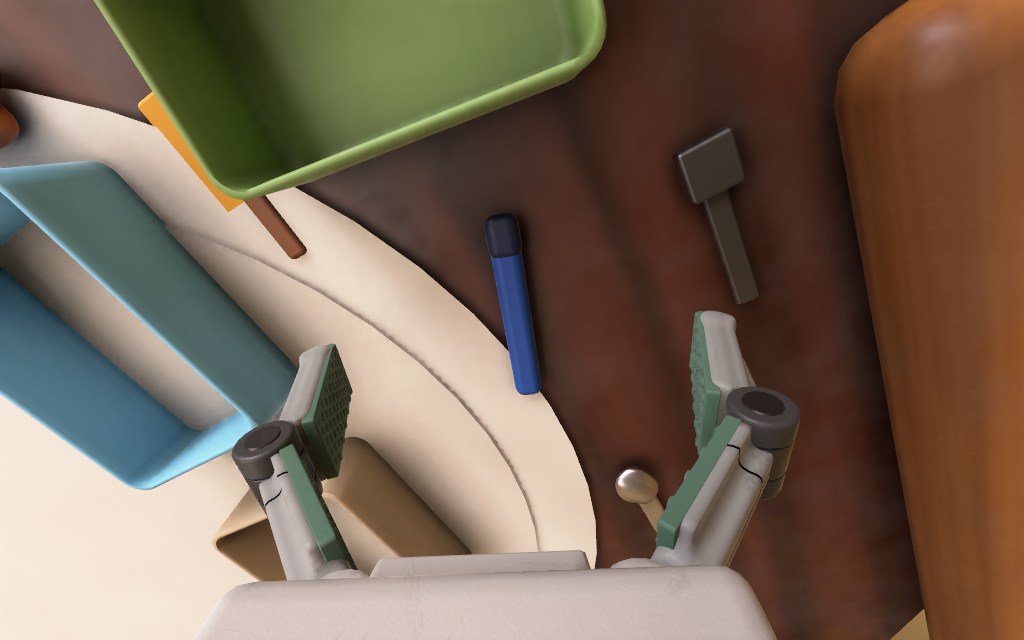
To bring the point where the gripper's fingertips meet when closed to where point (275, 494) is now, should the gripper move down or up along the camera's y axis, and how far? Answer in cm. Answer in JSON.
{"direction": "down", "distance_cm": 3.1}

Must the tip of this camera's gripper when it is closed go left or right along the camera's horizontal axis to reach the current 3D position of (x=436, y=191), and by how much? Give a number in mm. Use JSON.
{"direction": "left", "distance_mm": 33}

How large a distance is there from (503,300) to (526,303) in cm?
1.1

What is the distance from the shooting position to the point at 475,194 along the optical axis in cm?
16.9

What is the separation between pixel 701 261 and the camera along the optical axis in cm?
17.9

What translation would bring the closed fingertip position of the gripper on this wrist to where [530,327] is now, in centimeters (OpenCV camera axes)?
(0.9, -1.0, 3.0)

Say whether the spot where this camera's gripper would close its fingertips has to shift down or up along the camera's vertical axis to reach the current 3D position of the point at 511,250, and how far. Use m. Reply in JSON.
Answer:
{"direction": "up", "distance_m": 0.043}

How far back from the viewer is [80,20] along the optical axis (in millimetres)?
145

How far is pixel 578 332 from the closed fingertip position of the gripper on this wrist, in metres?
0.053

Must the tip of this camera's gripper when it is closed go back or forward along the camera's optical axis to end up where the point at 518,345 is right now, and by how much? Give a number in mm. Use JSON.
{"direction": "forward", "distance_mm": 33}

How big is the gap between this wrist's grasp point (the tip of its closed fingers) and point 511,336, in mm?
32

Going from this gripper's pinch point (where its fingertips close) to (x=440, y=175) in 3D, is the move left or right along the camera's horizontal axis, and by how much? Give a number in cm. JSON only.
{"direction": "left", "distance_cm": 3.0}

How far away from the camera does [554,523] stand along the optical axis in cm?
25.8

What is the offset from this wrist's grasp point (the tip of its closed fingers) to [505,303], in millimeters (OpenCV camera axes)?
(-3, -21, 23)

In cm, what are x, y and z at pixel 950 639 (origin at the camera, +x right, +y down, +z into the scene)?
(28.3, 20.7, 25.3)

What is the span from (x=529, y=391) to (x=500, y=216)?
0.090m

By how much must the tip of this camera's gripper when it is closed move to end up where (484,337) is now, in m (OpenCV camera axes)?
(-0.014, -0.005, 0.038)

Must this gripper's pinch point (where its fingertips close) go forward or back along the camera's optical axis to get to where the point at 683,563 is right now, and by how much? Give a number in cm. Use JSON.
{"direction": "back", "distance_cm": 8.5}

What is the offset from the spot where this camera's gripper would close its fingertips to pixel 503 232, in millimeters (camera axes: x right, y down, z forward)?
(-4, -50, 7)
